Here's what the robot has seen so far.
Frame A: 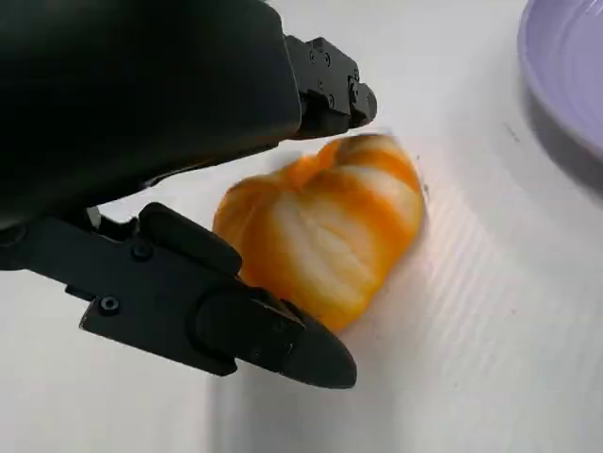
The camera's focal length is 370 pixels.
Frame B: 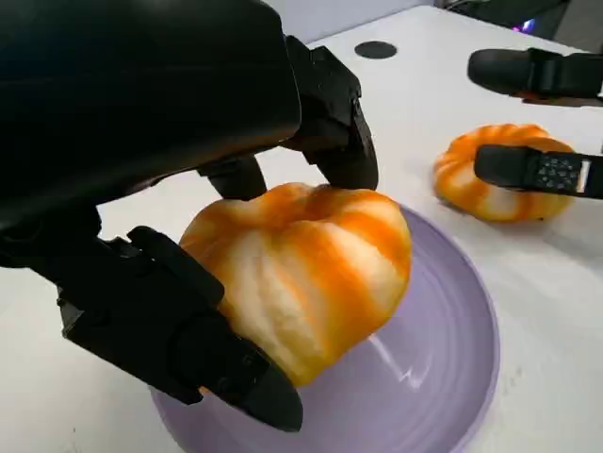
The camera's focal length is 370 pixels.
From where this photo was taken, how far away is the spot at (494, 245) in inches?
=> 10.5 in
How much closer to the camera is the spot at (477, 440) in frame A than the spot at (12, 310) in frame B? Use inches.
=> 5.2 in
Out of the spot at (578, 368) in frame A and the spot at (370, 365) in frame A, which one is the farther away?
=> the spot at (370, 365) in frame A
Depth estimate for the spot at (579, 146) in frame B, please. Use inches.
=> 13.0 in
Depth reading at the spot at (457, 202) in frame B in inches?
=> 10.8 in
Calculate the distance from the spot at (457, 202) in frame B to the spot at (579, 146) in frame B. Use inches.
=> 6.1 in
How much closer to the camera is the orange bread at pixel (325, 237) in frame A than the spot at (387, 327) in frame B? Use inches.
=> 3.6 in
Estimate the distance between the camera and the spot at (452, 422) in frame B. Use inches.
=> 7.0 in
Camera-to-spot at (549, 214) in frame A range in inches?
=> 5.6 in
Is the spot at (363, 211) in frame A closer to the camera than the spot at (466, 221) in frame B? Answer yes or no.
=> yes
